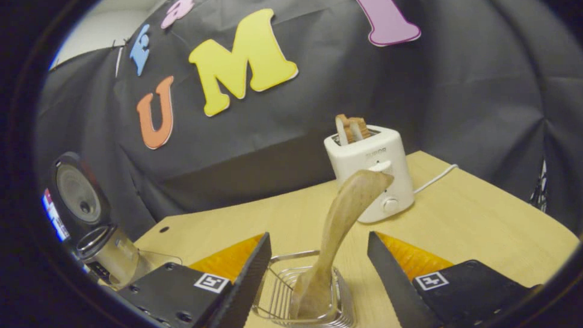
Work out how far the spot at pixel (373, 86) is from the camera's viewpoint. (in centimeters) The camera is 45.5 centimeters from the spot at pixel (373, 86).
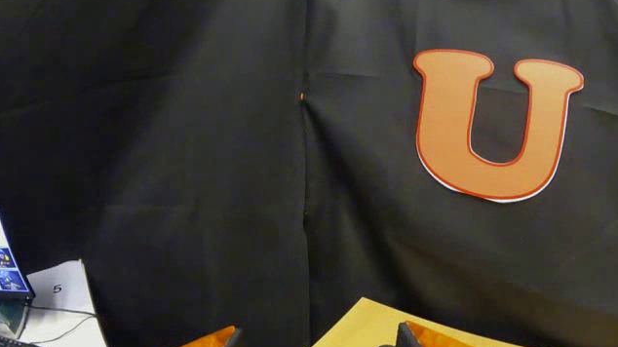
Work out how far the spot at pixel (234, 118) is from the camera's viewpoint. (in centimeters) The camera is 63.8 centimeters from the spot at pixel (234, 118).
